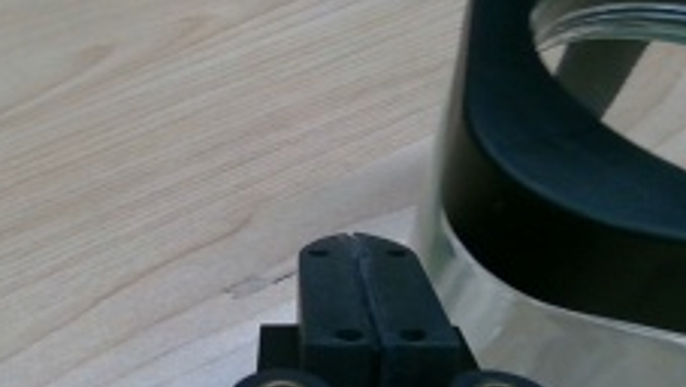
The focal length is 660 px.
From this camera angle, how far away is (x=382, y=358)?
8.0 cm

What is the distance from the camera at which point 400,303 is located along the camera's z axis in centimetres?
9.1

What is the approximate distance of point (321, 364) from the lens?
81mm

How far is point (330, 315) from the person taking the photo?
0.088 meters

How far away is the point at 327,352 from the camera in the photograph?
0.081 m
